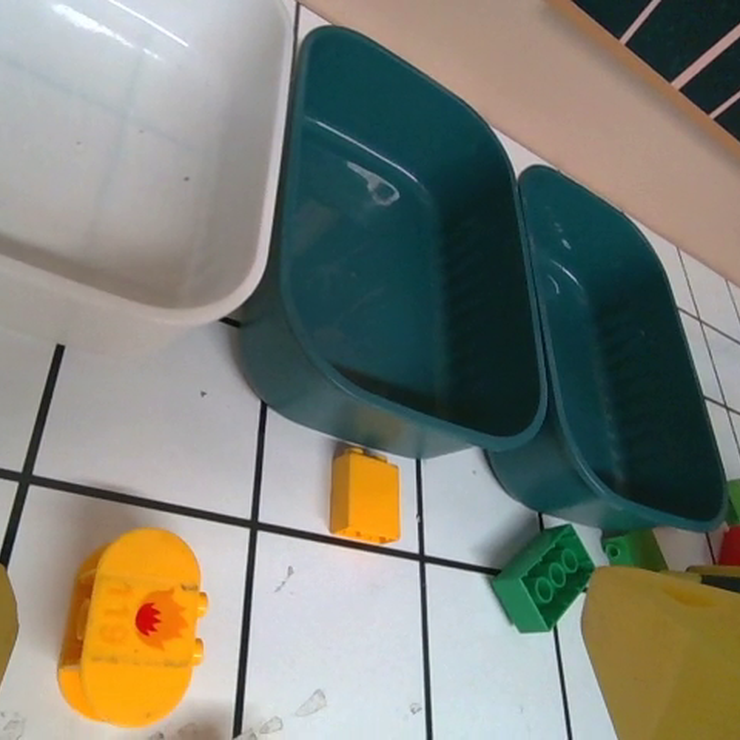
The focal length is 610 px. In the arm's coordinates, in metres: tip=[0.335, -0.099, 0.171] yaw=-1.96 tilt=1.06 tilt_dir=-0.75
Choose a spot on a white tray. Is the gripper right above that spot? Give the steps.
White tray: pixel (30, 287)
Going straight down, the gripper lands at: (60, 651)
Offset right in the picture: about -0.040 m
Offset up in the picture: about 0.106 m
Picture right, in the arm's axes = (cos(yaw), sin(yaw)) = (cos(-1.96), sin(-1.96)) = (-0.379, -0.925)
Picture up, in the arm's axes = (-sin(yaw), cos(yaw)) = (0.925, -0.379)
Move = offset right * picture right + offset up * picture up = -0.040 * (-0.379, -0.925) + 0.106 * (0.925, -0.379) = (0.113, -0.003) m
Goal = tip + move = (0.335, -0.099) + (0.113, -0.003) = (0.448, -0.102) m
Length of the move = sqrt(0.113^2 + (-0.003)^2) = 0.113 m
Lined up (within 0.02 m)? 0.113 >= 0.02, so no
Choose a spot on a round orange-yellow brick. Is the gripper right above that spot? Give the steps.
Round orange-yellow brick: pixel (130, 626)
Going straight down, the gripper lands at: (60, 651)
Offset right in the picture: about 0.017 m
Offset up in the picture: about 0.007 m
Picture right, in the arm's axes = (cos(yaw), sin(yaw)) = (cos(-1.96), sin(-1.96)) = (-0.379, -0.925)
Picture up, in the arm's axes = (-sin(yaw), cos(yaw)) = (0.925, -0.379)
Move = offset right * picture right + offset up * picture up = 0.017 * (-0.379, -0.925) + 0.007 * (0.925, -0.379) = (0.000, -0.018) m
Goal = tip + move = (0.335, -0.099) + (0.000, -0.018) = (0.335, -0.117) m
Length of the move = sqrt(0.000^2 + (-0.018)^2) = 0.018 m
Lined up (within 0.02 m)? 0.018 < 0.02, so yes
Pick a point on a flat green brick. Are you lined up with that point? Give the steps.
Flat green brick: pixel (543, 578)
Going straight down, the gripper lands at: (60, 651)
Offset right in the picture: about 0.245 m
Offset up in the picture: about 0.044 m
Picture right, in the arm's axes = (cos(yaw), sin(yaw)) = (cos(-1.96), sin(-1.96)) = (-0.379, -0.925)
Picture up, in the arm's axes = (-sin(yaw), cos(yaw)) = (0.925, -0.379)
Move = offset right * picture right + offset up * picture up = 0.245 * (-0.379, -0.925) + 0.044 * (0.925, -0.379) = (-0.052, -0.243) m
Goal = tip + move = (0.335, -0.099) + (-0.052, -0.243) = (0.283, -0.342) m
Length of the move = sqrt((-0.052)^2 + (-0.243)^2) = 0.249 m
Lined up (within 0.02 m)? 0.249 >= 0.02, so no
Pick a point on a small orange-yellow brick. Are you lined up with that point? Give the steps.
Small orange-yellow brick: pixel (363, 494)
Going straight down, the gripper lands at: (60, 651)
Offset right in the picture: about 0.128 m
Offset up in the picture: about 0.074 m
Picture right, in the arm's axes = (cos(yaw), sin(yaw)) = (cos(-1.96), sin(-1.96)) = (-0.379, -0.925)
Picture up, in the arm's axes = (-sin(yaw), cos(yaw)) = (0.925, -0.379)
Move = offset right * picture right + offset up * picture up = 0.128 * (-0.379, -0.925) + 0.074 * (0.925, -0.379) = (0.020, -0.146) m
Goal = tip + move = (0.335, -0.099) + (0.020, -0.146) = (0.355, -0.245) m
Length of the move = sqrt(0.020^2 + (-0.146)^2) = 0.147 m
Lined up (within 0.02 m)? 0.147 >= 0.02, so no
